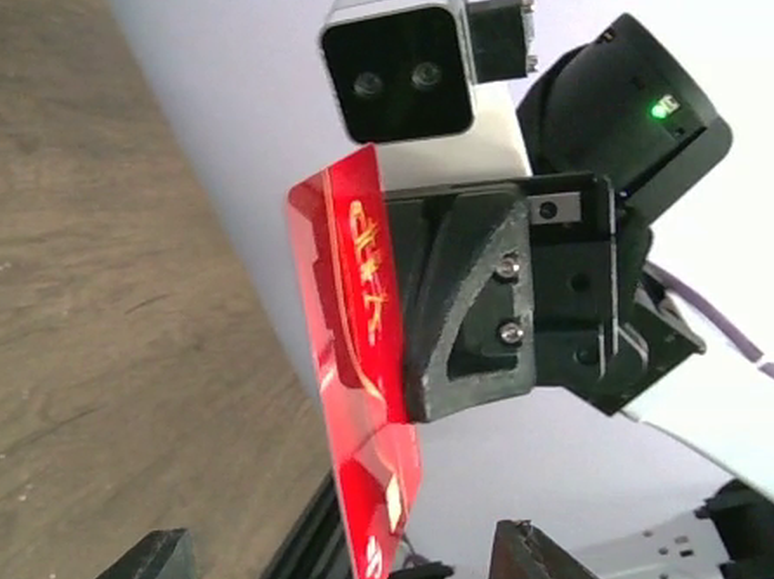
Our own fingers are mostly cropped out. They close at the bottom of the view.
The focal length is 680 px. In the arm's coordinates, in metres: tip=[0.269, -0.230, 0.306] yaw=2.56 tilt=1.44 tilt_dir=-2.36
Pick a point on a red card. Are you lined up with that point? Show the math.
Red card: at (335, 210)
Going straight down, the gripper lands: left of the picture
Gap right in the picture ≈ -0.025 m, after correcting for the viewing angle (in raw pixels, the point is right of the landing spot)
Gap up in the picture ≈ 0.048 m
Picture right, in the arm's axes = (cos(yaw), sin(yaw)) = (cos(2.56), sin(2.56)) = (-0.836, 0.549)
Picture up, in the arm's axes = (-sin(yaw), cos(yaw)) = (-0.549, -0.836)
Move = gap right × picture right + gap up × picture up = -0.025 × (-0.836, 0.549) + 0.048 × (-0.549, -0.836) = (-0.005, -0.054) m
Goal = tip + move = (0.269, -0.230) + (-0.005, -0.054) = (0.264, -0.284) m
Distance to move = √((-0.005)² + (-0.054)²) = 0.054 m
Lined up (within 0.02 m)? 0.054 ≥ 0.02, so no
